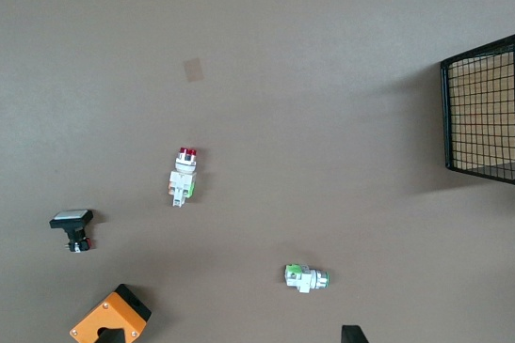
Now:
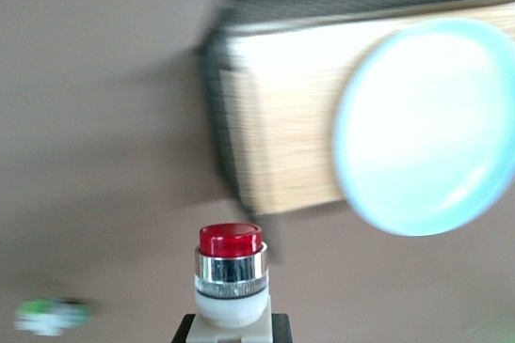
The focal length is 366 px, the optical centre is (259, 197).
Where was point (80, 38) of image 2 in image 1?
[356, 58]
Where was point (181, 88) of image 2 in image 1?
[425, 96]
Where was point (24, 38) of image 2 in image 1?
[317, 59]
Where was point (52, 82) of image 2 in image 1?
[331, 91]
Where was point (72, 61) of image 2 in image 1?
[347, 75]
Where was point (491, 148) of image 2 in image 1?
out of view
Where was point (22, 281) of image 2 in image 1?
[281, 248]
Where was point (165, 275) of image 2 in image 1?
[390, 254]
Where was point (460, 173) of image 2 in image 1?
out of view
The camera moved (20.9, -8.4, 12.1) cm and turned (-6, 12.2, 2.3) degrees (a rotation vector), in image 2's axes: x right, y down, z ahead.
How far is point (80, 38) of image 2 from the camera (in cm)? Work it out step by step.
Same point in image 1: (356, 58)
Lens distortion: small
Corrected for the turn = (356, 58) rotated by (6, -12.2, -2.3) degrees = (272, 15)
Disparity in x = 272 − 80 = 192 px
Pixels from centre = 272 − 259 = 13 px
Depth = (focal length × move right − pixels from centre × move ahead) / disparity = (366 × 20.9 − 13 × 12.1) / 192 = (7649.4 − 157.3) / 192 = 7492.1 / 192 = 39.0 cm
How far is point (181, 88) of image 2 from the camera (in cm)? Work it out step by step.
Same point in image 1: (425, 96)
Lens distortion: small
Corrected for the turn = (425, 96) rotated by (6, -12.2, -2.3) degrees = (337, 57)
Disparity in x = 337 − 181 = 156 px
Pixels from centre = 337 − 259 = 78 px
Depth = (focal length × move right − pixels from centre × move ahead) / disparity = (366 × 20.9 − 78 × 12.1) / 156 = (7649.4 − 943.8) / 156 = 6705.6 / 156 = 43.0 cm
